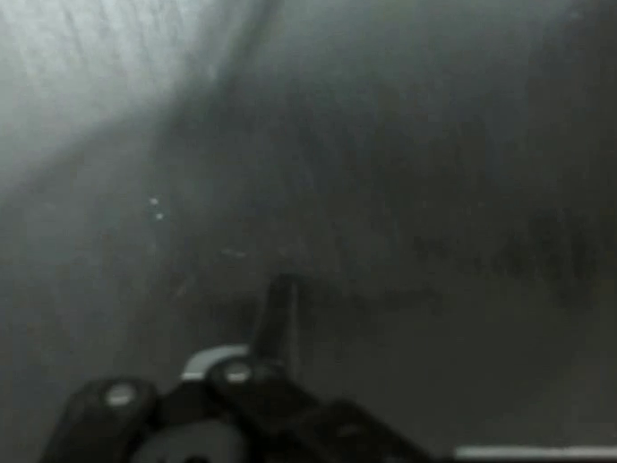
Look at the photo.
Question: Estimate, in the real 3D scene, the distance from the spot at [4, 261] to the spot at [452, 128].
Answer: 114 millimetres

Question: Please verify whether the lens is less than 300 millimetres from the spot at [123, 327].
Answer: Yes

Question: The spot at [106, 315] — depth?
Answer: 169 millimetres

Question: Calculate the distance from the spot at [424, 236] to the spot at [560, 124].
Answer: 45 millimetres

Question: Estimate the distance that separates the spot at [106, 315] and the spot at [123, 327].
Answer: 5 millimetres

